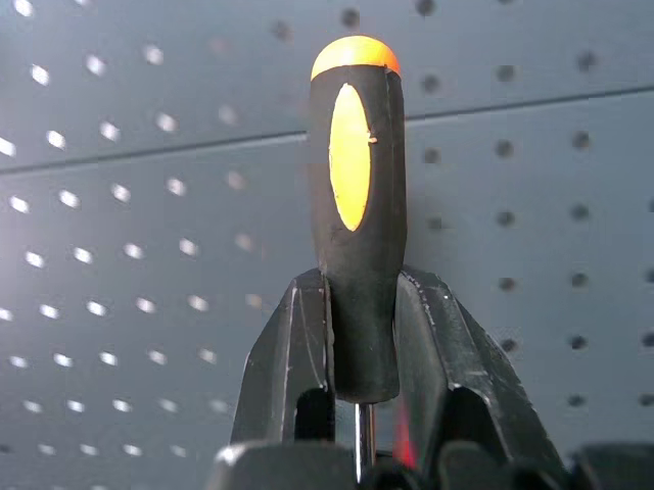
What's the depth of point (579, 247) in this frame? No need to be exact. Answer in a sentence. In this image, the depth of point (579, 247) is roughly 0.16 metres.
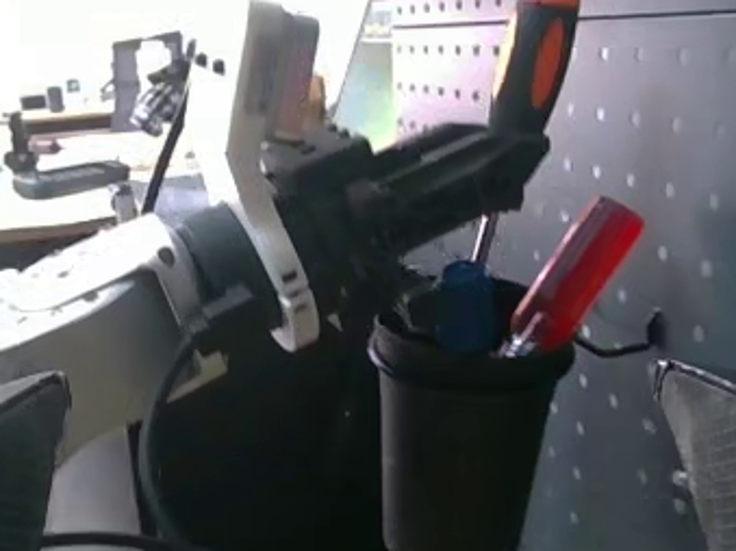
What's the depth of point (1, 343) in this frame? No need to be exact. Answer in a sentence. In this image, the depth of point (1, 343) is roughly 0.24 metres.
